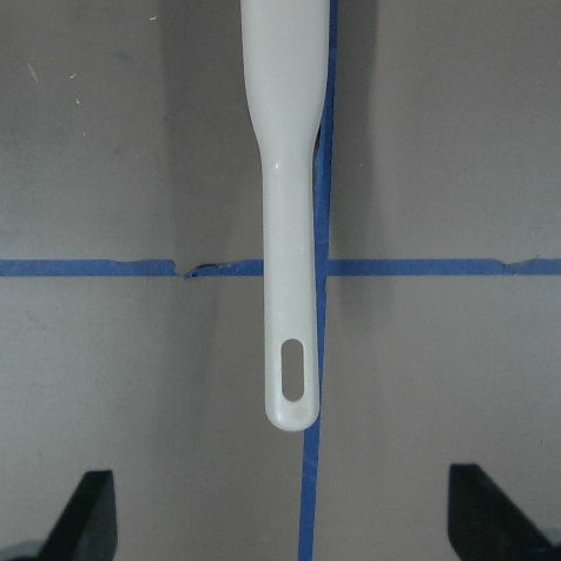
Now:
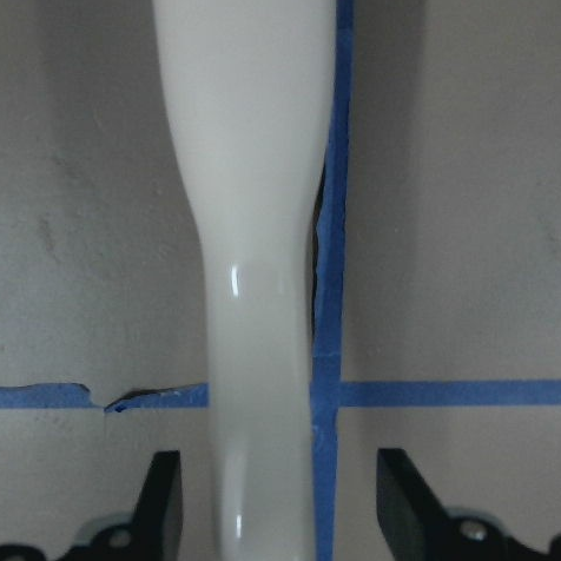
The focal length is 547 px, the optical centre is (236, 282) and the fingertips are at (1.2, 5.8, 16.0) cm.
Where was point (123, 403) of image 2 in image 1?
[195, 272]
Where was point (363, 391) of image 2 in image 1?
[341, 265]
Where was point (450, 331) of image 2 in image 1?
[393, 228]
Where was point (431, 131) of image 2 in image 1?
[381, 106]
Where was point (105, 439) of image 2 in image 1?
[183, 295]
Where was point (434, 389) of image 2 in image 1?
[383, 264]
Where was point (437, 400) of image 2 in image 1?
[385, 271]
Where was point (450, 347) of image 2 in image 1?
[393, 237]
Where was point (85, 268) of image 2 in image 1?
[178, 186]
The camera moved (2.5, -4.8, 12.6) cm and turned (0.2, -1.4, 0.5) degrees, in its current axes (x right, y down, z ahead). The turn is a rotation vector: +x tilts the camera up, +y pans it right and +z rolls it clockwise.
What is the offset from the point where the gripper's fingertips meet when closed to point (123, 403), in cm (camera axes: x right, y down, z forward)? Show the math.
In image 1: (195, 272)
Lens distortion: small
Without the rotation = (195, 272) rotated by (-0.2, 1.4, -0.5) degrees = (208, 274)
Disparity in y = 274 - 403 = -129 px
Pixels from centre = 274 - 282 = -8 px
Depth = (focal length * move down - pixels from centre * move ahead) / disparity = (547 * (-4.8) - (-8) * 12.6) / (-129) = (-2625.6 - (-100.8)) / (-129) = -2524.8 / (-129) = 19.6 cm
Right of the camera = (x - centre x) * depth / focal length = (123 - 236) * 19.6 / 547 = -4.0 cm
Down from the camera = (y - centre y) * depth / focal length = (403 - 282) * 19.6 / 547 = 4.3 cm
Offset = (right, down, depth) - fingertips = (-4.0, 4.3, 19.6) - (1.2, 5.8, 16.0) = (-5.2, -1.5, 3.6) cm
Between the fingers? no
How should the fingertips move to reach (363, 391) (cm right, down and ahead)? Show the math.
In image 1: (341, 265)
Lens distortion: small
Without the rotation = (341, 265) rotated by (-0.2, 1.4, -0.5) degrees = (355, 266)
Disparity in y = 266 - 391 = -125 px
Pixels from centre = 266 - 282 = -16 px
Depth = (focal length * move down - pixels from centre * move ahead) / disparity = (547 * (-4.8) - (-16) * 12.6) / (-125) = (-2625.6 - (-201.6)) / (-125) = -2424 / (-125) = 19.4 cm
Right of the camera = (x - centre x) * depth / focal length = (363 - 236) * 19.4 / 547 = 4.5 cm
Down from the camera = (y - centre y) * depth / focal length = (391 - 282) * 19.4 / 547 = 3.9 cm
Offset = (right, down, depth) - fingertips = (4.5, 3.9, 19.4) - (1.2, 5.8, 16.0) = (3.3, -1.9, 3.4) cm
Between the fingers? no
